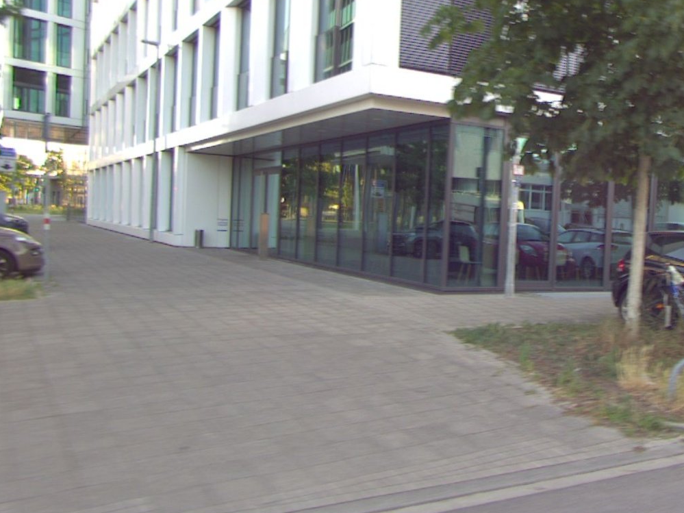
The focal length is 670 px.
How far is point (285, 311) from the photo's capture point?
9.67 metres

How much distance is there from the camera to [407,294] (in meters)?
11.4

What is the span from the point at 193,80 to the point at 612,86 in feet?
66.4

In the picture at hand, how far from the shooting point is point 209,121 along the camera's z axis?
65.7 ft

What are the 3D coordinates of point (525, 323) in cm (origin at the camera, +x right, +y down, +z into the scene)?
(244, 86, 872)

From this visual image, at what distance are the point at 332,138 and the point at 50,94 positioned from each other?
39.8m

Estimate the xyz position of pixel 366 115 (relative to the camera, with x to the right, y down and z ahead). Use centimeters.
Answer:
(52, -275, 1371)

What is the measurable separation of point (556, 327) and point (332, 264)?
343 inches

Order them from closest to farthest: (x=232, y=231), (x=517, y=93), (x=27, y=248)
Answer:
(x=517, y=93), (x=27, y=248), (x=232, y=231)

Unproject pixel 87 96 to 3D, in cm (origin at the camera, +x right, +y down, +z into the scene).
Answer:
(-1568, -976, 4596)

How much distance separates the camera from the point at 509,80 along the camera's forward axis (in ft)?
20.5

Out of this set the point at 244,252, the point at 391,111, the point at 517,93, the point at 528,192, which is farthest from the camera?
the point at 528,192

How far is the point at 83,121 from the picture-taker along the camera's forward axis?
2109 inches

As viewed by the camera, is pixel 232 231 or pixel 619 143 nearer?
pixel 619 143

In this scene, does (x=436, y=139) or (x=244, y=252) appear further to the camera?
(x=436, y=139)

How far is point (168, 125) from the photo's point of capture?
87.7 feet

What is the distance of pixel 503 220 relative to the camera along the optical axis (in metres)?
12.9

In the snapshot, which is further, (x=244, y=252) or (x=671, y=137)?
(x=244, y=252)

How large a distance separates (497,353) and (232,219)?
1881cm

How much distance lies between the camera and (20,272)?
14.1 metres

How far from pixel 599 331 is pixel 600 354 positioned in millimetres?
824

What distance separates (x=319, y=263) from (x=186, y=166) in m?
9.05

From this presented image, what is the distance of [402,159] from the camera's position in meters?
28.8
